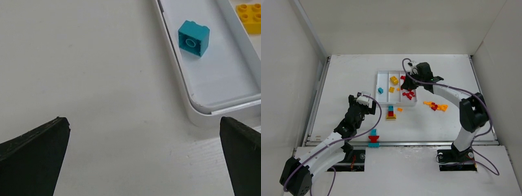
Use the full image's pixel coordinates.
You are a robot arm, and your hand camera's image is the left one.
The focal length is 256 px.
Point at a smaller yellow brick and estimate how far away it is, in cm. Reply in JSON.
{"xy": [250, 18], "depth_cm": 30.4}
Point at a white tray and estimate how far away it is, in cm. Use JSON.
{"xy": [254, 105], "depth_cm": 24.1}
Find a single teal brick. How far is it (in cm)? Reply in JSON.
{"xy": [193, 37], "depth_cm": 29.3}
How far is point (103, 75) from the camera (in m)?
0.326
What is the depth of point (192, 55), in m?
0.313
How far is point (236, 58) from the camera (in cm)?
30.2
